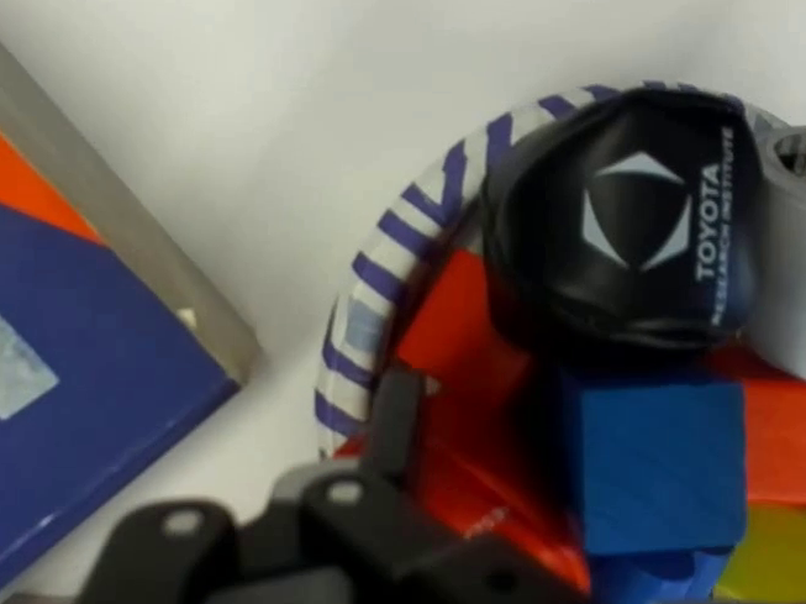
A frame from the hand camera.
which is smaller irl, the black ball or the blue block at pixel column 653, row 430
Answer:
blue block
Picture-wise, does getting the blue block at pixel column 653, row 430 to the black ball require moving it down or up?
Answer:
up
